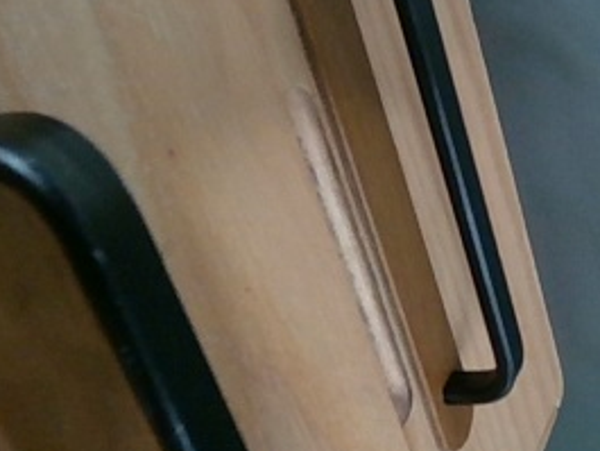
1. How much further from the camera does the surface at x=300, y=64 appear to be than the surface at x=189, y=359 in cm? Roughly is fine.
10 cm
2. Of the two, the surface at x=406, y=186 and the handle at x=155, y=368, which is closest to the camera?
the handle at x=155, y=368
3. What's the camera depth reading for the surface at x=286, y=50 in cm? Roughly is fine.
25 cm
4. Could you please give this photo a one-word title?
Handles
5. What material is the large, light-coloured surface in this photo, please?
Pale, grained wood
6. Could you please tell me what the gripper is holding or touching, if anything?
No gripper can be clearly seen holding or touching anything.
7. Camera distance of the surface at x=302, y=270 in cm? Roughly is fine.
24 cm
